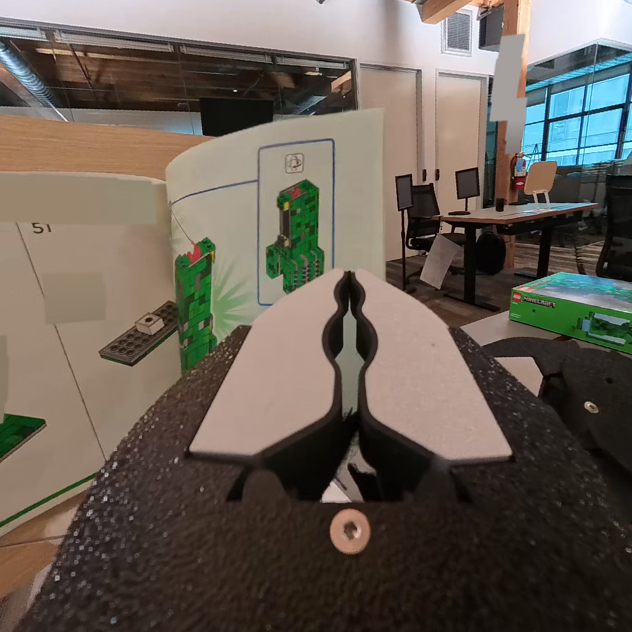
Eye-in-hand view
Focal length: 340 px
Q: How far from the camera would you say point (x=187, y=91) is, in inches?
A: 132.3 in
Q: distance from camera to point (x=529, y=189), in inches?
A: 94.8 in
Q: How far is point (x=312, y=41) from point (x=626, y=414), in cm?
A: 442.7 cm
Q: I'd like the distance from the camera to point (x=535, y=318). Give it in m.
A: 0.698 m
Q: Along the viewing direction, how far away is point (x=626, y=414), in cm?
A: 14.7 cm
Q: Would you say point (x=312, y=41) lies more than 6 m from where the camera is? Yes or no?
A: no
